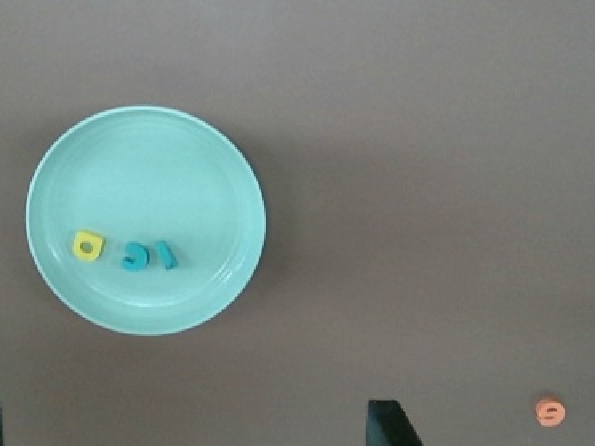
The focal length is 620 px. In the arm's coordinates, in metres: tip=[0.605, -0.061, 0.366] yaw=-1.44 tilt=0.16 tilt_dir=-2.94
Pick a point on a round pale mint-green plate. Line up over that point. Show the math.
Round pale mint-green plate: pixel (147, 176)
Spot straight below the gripper: (207, 145)
Error right in the picture: about -0.052 m
Error up in the picture: about -0.026 m
Picture right, in the arm's axes = (cos(yaw), sin(yaw)) = (cos(-1.44), sin(-1.44)) = (0.130, -0.991)
Picture up, in the arm's axes = (-sin(yaw), cos(yaw)) = (0.991, 0.130)
Move = error right * picture right + error up * picture up = -0.052 * (0.130, -0.991) + (-0.026) * (0.991, 0.130) = (-0.033, 0.048) m
New position = tip + move = (0.605, -0.061) + (-0.033, 0.048) = (0.572, -0.013) m
Distance to move = sqrt((-0.033)^2 + 0.048^2) = 0.058 m
Lined up before the move (within 0.02 m)? 0.058 >= 0.02, so no
